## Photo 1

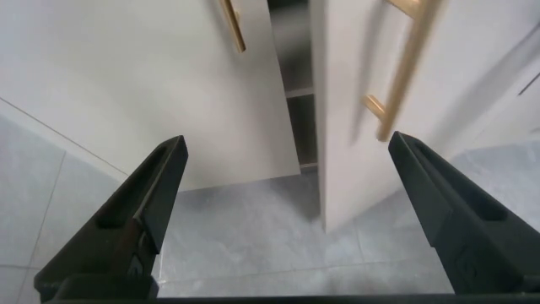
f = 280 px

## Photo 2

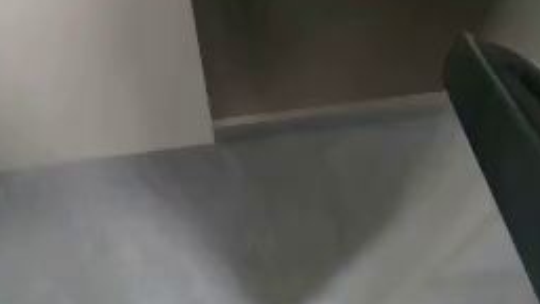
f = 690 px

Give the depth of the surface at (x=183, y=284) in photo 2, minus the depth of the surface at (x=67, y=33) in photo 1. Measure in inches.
17.4 inches

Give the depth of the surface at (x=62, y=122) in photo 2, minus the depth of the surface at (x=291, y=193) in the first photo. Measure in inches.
-7.9 inches

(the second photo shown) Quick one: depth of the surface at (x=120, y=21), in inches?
17.6 inches

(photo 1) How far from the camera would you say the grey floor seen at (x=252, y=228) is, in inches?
29.2 inches

